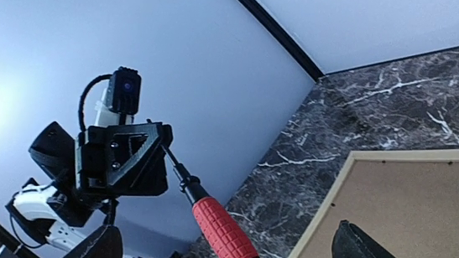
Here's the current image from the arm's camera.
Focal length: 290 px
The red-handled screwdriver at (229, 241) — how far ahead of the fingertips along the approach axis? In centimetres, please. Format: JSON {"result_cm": 4}
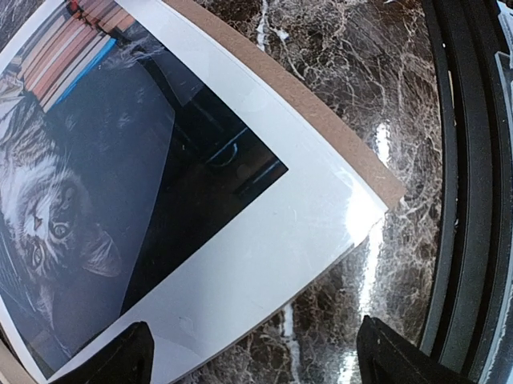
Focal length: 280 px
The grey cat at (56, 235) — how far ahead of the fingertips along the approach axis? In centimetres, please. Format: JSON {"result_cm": 7}
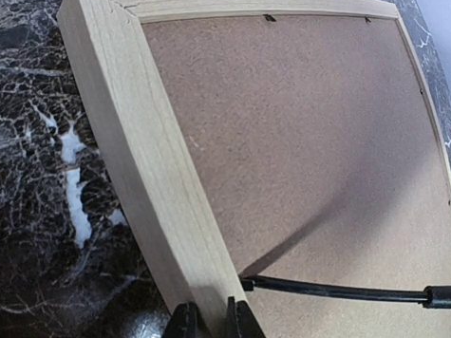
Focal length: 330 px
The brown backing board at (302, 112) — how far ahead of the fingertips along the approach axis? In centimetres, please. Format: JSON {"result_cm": 8}
